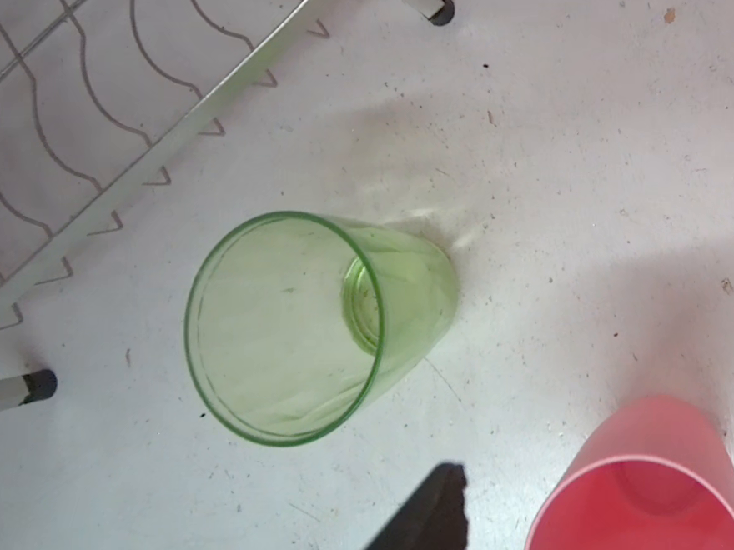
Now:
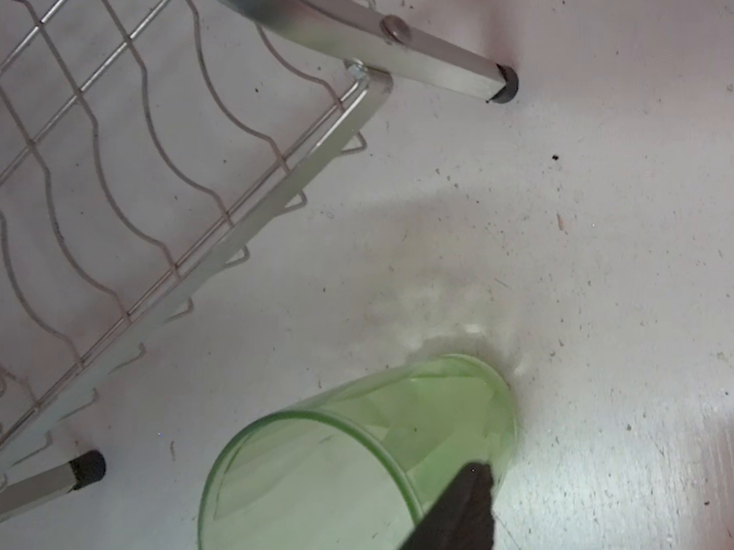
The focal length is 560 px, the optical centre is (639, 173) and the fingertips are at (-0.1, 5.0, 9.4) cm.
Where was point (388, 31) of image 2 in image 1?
out of view
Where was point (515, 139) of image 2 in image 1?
[452, 54]
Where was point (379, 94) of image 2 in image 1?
out of view
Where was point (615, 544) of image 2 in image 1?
[542, 381]
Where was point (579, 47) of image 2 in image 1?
out of view
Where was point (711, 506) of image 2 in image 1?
[619, 336]
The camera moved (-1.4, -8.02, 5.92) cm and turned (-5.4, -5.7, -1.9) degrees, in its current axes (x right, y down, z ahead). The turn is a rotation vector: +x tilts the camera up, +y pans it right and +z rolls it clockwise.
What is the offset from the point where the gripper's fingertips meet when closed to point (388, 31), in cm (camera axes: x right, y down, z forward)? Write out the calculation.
In image 1: out of view, so can't triangulate
Depth ≈ 17.0 cm
Right of the camera ≈ -7.6 cm
Down from the camera ≈ -4.1 cm
From the fingertips = (right, down, depth) - fingertips = (-7.6, -4.1, 17.0) - (-0.1, 5.0, 9.4) = (-7.5, -9.1, 7.6) cm
If I closed now, would that point be between the fingertips? no
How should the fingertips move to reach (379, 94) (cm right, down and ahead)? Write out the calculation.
In image 1: out of view, so can't triangulate
Depth ≈ 17.9 cm
Right of the camera = (x - centre x) × depth / focal length = (379 - 639) × 17.9 / 560 = -8.3 cm
Down from the camera = (y - centre y) × depth / focal length = (94 - 173) × 17.9 / 560 = -2.5 cm
From the fingertips = (right, down, depth) - fingertips = (-8.3, -2.5, 17.9) - (-0.1, 5.0, 9.4) = (-8.2, -7.5, 8.5) cm
If I closed now, would that point be between the fingertips? no
